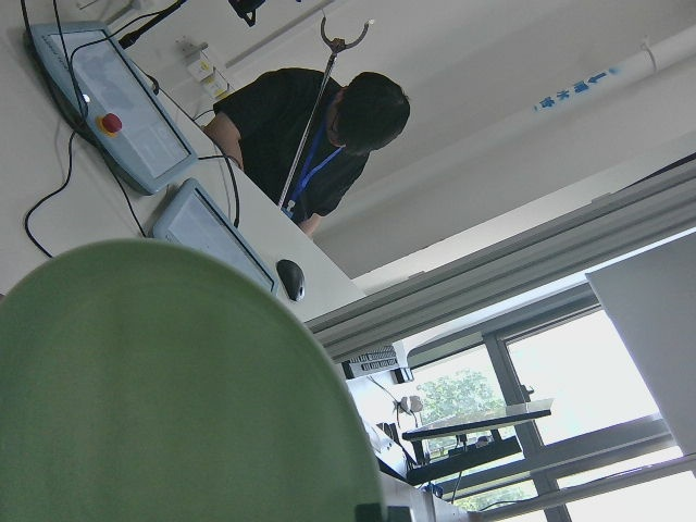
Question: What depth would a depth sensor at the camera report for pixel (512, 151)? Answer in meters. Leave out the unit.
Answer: 2.432

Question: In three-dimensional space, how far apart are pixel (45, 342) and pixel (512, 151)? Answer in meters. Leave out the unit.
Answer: 2.479

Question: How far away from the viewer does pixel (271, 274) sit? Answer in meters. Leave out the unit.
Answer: 1.099

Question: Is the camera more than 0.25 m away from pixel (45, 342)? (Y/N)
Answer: N

